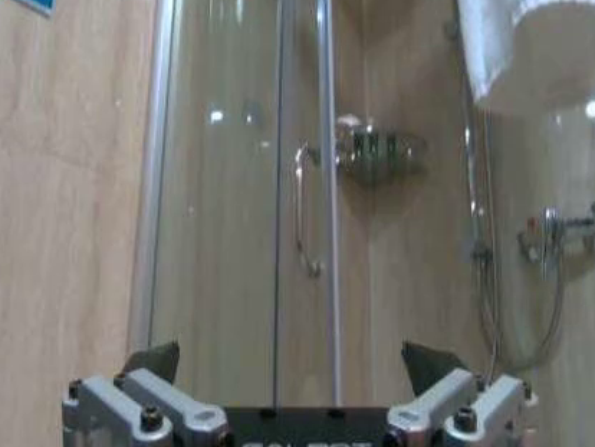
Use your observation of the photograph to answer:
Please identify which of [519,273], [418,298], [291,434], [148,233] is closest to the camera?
[291,434]

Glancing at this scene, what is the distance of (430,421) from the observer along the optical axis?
0.127 meters

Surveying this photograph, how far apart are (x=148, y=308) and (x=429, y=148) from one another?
0.964 metres

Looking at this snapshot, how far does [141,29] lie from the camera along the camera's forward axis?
3.377 feet

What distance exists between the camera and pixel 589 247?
3.718ft

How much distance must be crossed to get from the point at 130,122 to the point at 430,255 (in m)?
0.910

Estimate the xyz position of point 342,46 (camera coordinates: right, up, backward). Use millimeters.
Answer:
(155, 457, -1610)

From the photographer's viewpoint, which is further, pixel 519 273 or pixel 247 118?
pixel 519 273

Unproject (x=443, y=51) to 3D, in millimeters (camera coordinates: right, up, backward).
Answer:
(460, 410, -1497)

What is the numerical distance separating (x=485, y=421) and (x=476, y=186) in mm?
1319

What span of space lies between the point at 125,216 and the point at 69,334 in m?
0.205

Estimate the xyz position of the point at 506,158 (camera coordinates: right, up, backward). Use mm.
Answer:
(571, 134, -1314)

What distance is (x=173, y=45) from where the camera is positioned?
3.436ft

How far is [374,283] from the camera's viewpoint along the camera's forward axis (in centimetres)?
154.8

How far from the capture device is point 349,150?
4.961ft

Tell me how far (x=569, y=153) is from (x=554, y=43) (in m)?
0.780

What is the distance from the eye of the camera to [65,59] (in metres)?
0.888

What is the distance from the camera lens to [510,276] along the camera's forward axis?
4.119 feet

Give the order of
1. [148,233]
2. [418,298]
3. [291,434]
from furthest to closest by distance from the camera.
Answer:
[418,298] > [148,233] > [291,434]

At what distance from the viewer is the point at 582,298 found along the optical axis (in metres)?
1.133

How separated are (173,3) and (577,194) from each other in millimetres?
1034

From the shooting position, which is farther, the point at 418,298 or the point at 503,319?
the point at 418,298

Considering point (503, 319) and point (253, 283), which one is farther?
point (503, 319)
